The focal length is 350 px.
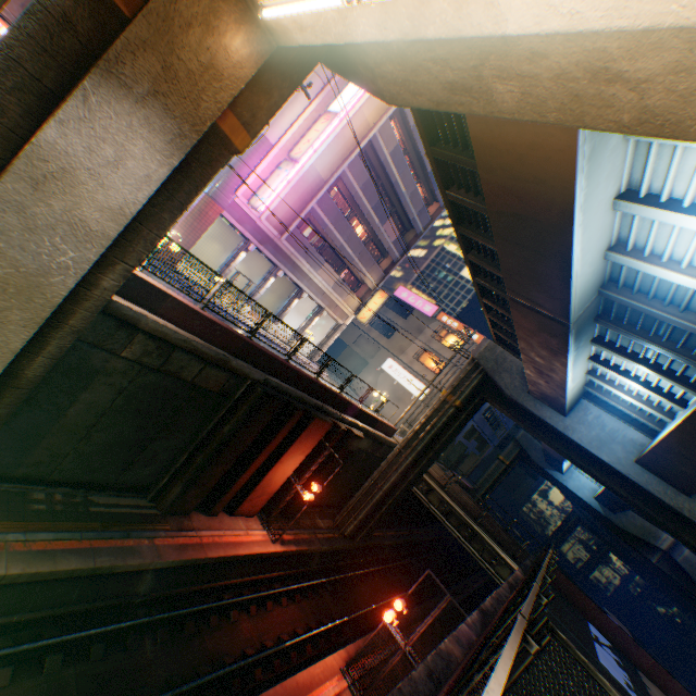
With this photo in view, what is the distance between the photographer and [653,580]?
60.7m

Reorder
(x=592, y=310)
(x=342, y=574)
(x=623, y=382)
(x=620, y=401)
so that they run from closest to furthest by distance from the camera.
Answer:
(x=592, y=310), (x=623, y=382), (x=620, y=401), (x=342, y=574)

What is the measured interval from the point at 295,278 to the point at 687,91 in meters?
23.4

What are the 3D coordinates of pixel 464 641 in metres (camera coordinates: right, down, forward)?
(2.34, 5.87, 6.97)

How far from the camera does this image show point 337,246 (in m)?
25.9

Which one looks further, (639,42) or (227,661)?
(227,661)

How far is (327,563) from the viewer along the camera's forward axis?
19.9 m

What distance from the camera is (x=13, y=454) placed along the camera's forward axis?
31.4 ft

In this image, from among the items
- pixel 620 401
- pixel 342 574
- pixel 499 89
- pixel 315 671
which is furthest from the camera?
pixel 342 574

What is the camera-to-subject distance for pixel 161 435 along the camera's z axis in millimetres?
12258

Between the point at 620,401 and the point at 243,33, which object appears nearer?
the point at 243,33

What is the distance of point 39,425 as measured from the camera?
9594 mm

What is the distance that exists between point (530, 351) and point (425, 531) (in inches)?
1119

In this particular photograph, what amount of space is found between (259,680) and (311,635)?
3.50m

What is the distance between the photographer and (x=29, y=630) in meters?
8.65

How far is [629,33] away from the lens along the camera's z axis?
3125 mm

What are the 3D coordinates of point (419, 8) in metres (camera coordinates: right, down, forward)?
(0.74, -3.54, 3.62)

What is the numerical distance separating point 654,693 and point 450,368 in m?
23.6

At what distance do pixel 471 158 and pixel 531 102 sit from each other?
589cm

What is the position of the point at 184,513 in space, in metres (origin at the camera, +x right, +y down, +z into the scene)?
(-6.48, 6.57, 13.78)

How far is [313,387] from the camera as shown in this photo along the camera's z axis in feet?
53.2

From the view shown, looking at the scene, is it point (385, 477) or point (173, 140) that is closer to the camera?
point (173, 140)

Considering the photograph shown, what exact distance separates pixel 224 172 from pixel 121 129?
1571 cm
